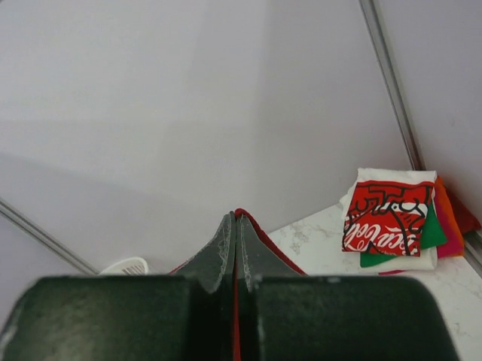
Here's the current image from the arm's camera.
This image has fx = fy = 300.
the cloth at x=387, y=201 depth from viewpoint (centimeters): 69.9
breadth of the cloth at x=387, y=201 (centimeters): 20.3
